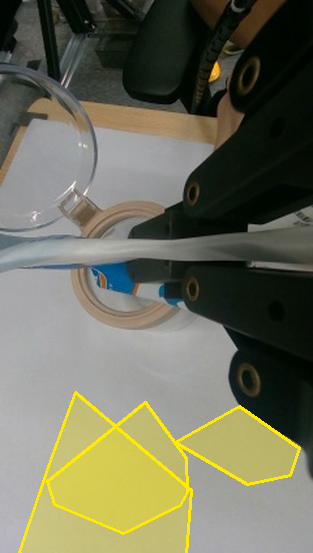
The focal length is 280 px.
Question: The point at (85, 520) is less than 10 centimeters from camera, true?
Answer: No

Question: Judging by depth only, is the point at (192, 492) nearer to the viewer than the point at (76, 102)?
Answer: No

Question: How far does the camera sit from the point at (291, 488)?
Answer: Looks like 20.3 centimeters.

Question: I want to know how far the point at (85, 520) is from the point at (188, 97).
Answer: Straight line: 48.2 centimeters.

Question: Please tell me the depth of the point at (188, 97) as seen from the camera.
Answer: The depth is 38.1 centimeters.

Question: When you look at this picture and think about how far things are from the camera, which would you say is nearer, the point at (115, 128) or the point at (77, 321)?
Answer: I'd say the point at (77, 321).

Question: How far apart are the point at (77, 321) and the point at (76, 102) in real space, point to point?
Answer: Somewhere around 19.4 centimeters.

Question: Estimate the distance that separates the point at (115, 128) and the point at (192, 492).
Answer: Looks like 36.3 centimeters.

